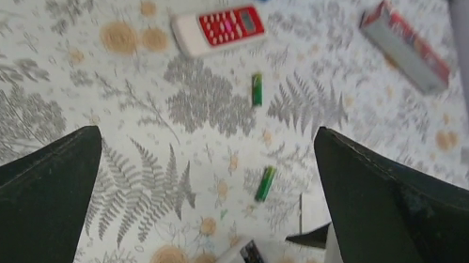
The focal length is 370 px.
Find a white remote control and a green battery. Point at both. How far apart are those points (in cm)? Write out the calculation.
White remote control: at (222, 30), depth ~ 44.9 cm
Green battery: at (270, 173), depth ~ 43.7 cm
Gap across the image ~ 18.0 cm
Depth gap = 44.9 - 43.7 = 1.2 cm
Total distance = sqrt(gap across the image**2 + depth gap**2) = sqrt(18.0**2 + 1.2**2) = 18.0 cm
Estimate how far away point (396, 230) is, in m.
0.086
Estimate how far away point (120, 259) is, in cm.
33.3
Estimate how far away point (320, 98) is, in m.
0.532
